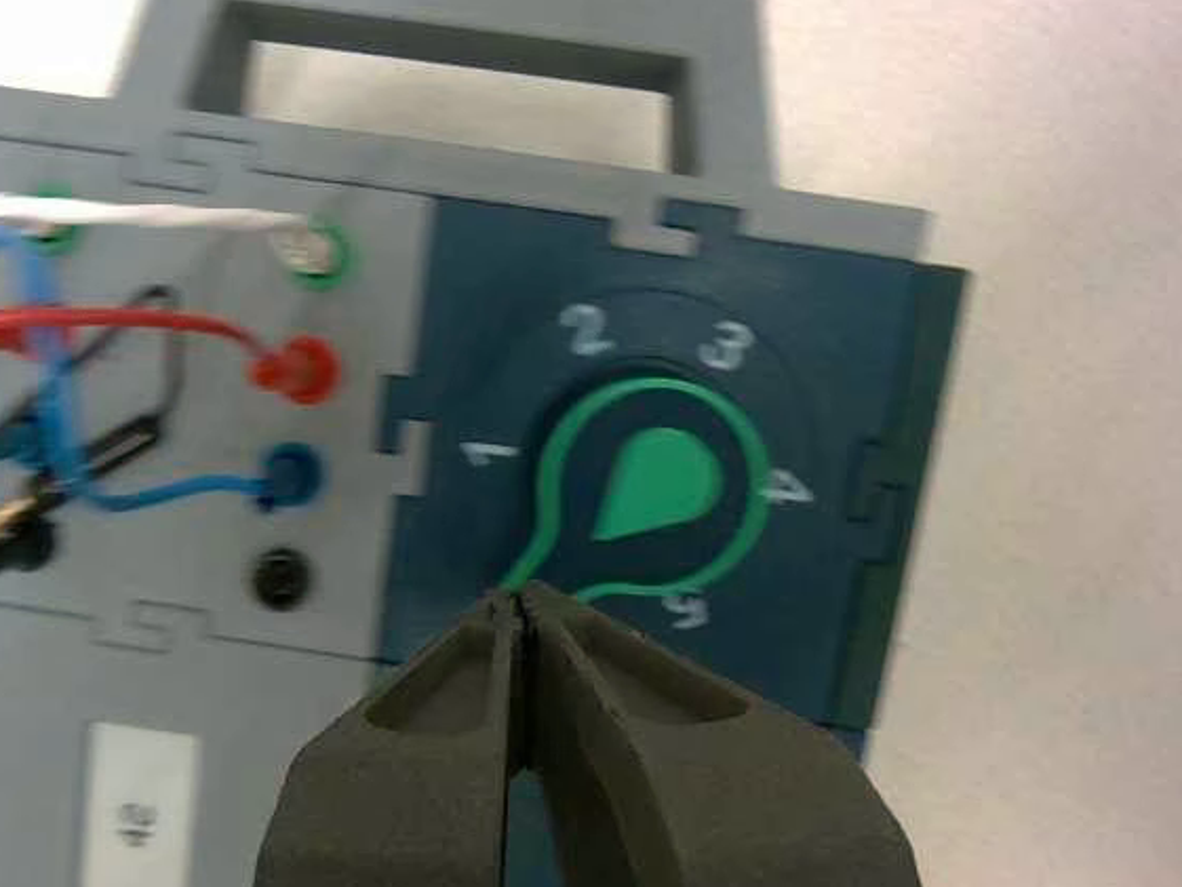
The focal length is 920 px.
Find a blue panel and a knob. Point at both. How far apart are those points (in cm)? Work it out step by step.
Blue panel: at (864, 378), depth ≈ 18.6 cm
Knob: at (660, 483), depth ≈ 16.9 cm
Gap across the image ≈ 5.0 cm
Depth gap = 18.6 − 16.9 = 1.7 cm
Distance = √(gap across the image² + depth gap²) = √(5.0² + 1.7²) = 5.3 cm
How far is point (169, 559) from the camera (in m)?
0.198
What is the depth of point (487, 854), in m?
0.070
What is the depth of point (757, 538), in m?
0.191
